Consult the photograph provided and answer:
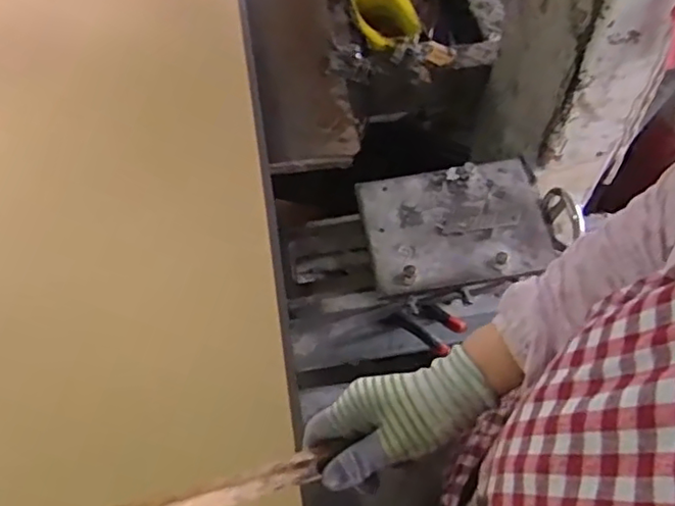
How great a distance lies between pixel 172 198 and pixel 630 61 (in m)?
0.96

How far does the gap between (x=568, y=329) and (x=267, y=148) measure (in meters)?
0.49

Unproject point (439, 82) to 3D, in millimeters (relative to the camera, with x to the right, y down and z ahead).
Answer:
(153, -256, 964)

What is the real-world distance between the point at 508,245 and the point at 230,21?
0.72 meters

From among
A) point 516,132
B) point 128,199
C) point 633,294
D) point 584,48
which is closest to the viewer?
point 633,294

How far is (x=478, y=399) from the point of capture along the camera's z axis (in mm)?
451

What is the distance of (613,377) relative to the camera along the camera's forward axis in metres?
0.29

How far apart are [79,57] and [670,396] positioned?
1176mm

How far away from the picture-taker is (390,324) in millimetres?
849

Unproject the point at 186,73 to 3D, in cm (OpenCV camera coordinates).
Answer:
(-28.7, -34.1, 122.9)

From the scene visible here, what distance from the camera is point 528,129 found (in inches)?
32.79

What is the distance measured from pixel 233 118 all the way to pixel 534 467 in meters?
1.10

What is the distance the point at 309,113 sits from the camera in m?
0.89

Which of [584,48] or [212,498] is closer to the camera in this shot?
[212,498]

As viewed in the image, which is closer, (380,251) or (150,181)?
(380,251)

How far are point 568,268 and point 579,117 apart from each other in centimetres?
34.8

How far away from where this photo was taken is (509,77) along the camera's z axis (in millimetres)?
864

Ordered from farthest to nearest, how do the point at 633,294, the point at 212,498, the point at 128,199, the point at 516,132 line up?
the point at 128,199 → the point at 516,132 → the point at 212,498 → the point at 633,294

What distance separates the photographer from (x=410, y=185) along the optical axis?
756mm

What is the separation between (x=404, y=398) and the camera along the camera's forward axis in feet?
1.49

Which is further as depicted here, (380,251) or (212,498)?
(380,251)

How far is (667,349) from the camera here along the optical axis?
0.27 m

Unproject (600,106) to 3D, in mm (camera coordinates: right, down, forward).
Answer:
(296, -165, 724)
